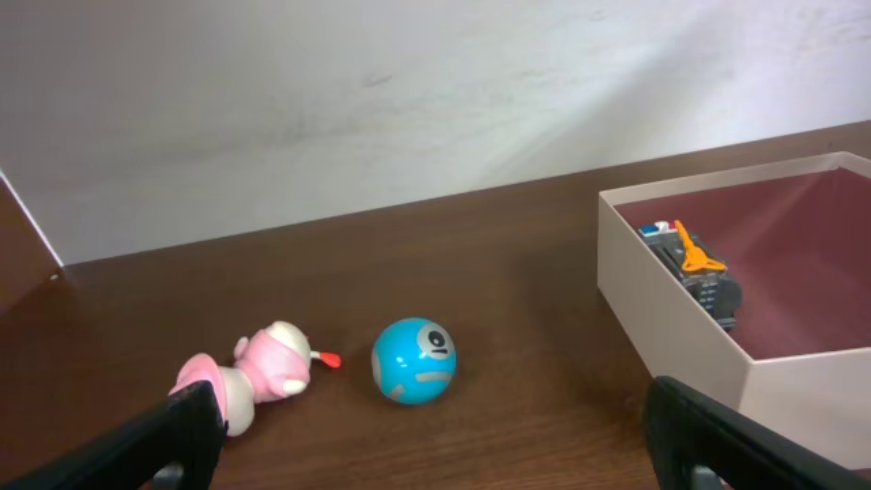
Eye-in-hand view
(1) For someone standing across from the camera and looking straight back at it, is the blue ball to the right or left of the pink toy?
Solution: left
(2) Looking through the wrist camera, on which side of the gripper would you not find the pink toy: left or right?
Solution: right
